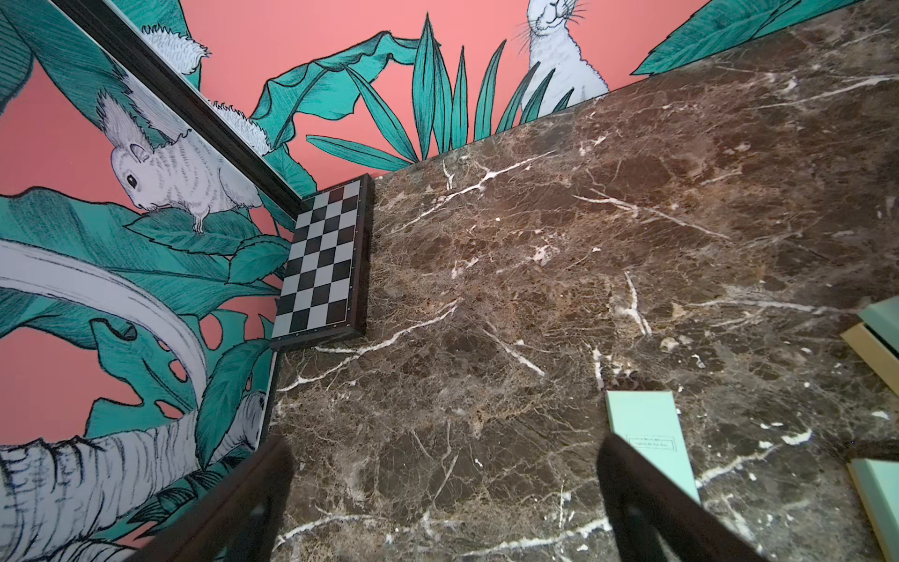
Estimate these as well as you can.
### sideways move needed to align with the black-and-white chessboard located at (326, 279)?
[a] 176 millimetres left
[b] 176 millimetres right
[a] 176 millimetres left

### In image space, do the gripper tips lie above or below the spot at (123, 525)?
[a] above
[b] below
[a] above

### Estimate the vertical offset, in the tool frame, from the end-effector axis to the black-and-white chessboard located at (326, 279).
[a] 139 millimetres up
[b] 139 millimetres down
[b] 139 millimetres down

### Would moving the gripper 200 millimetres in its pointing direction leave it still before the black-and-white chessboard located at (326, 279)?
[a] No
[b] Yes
[b] Yes

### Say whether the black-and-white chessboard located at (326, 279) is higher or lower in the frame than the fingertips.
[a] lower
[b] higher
[b] higher

